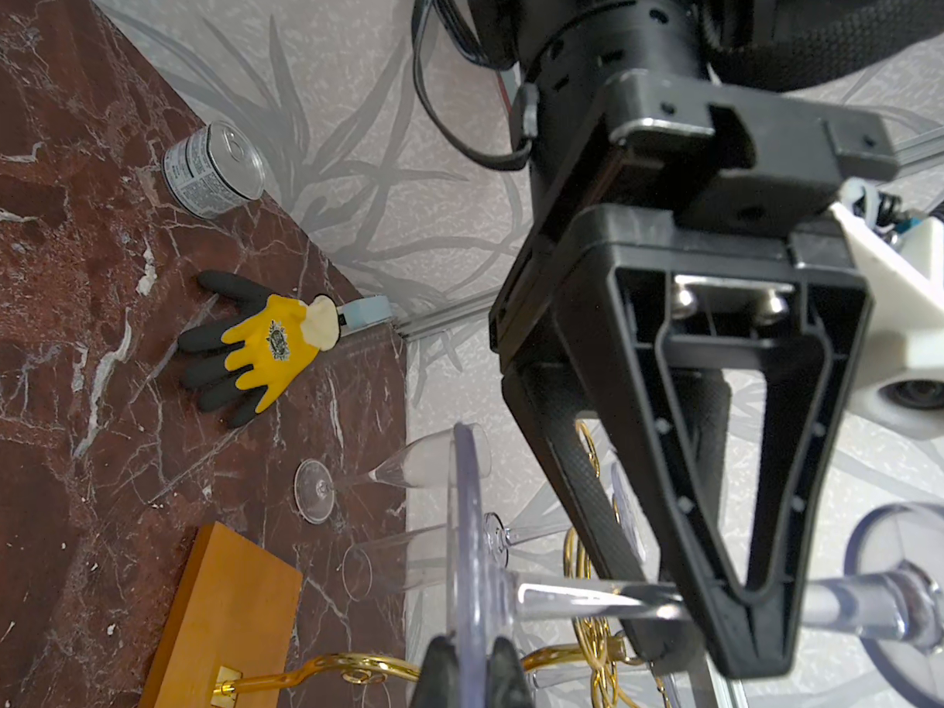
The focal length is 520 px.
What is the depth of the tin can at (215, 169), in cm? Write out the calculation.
Actual span ≈ 9.2 cm
Edge pixels: (172, 191), (255, 150)
Apparent span = √((255 - 172)² + (191 - 150)²) = 93 px
Distance = focal length × actual span / apparent span = 520 × 9.2 / 93 = 51.4 cm
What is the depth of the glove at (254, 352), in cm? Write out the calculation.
Actual span ≈ 14.9 cm
Edge pixels: (236, 429), (269, 290)
Apparent span = √((269 - 236)² + (429 - 290)²) = 143 px
Distance = focal length × actual span / apparent span = 520 × 14.9 / 143 = 54.2 cm
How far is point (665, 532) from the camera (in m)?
0.11
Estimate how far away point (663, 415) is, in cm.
11.1
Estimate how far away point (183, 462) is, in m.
0.45
